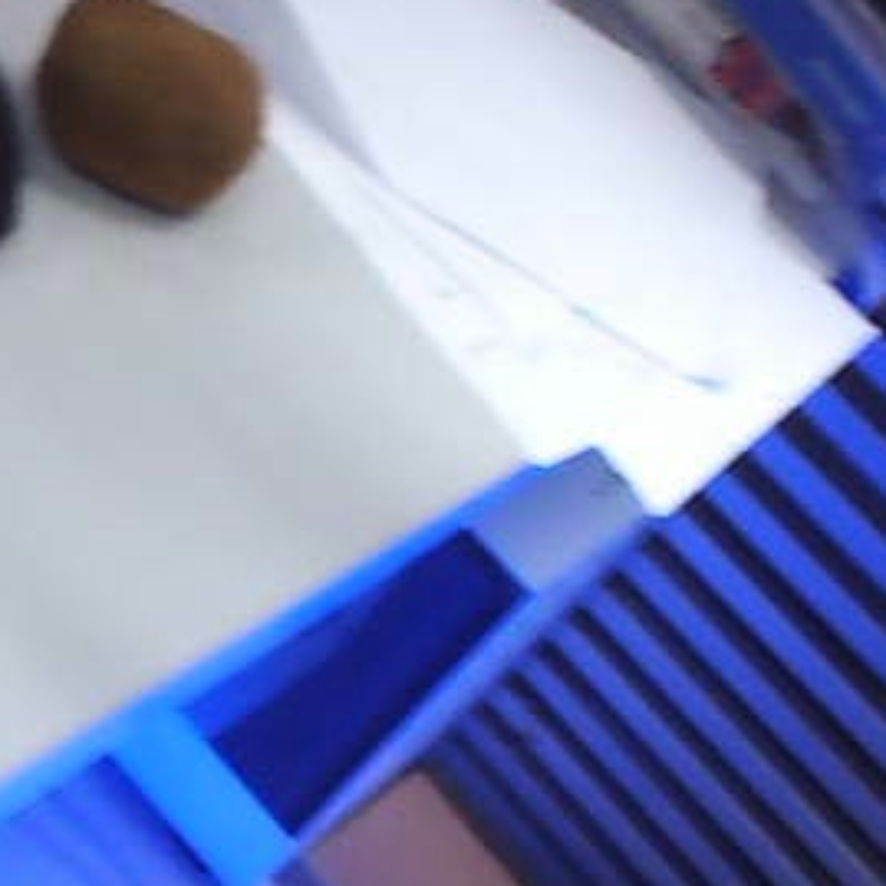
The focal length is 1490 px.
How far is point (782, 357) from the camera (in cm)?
58.3
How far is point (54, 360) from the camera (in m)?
0.405
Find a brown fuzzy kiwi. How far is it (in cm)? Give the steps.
Pixel: (149, 100)
Edges: (47, 52), (250, 154)
Size in pixels = √((250 - 47)² + (154 - 52)²) = 227 px
Actual size ≈ 6.4 cm
Distance = focal length · actual size / size in pixels = 1490 · 6.4 / 227 = 42.0 cm
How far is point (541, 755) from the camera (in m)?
1.248
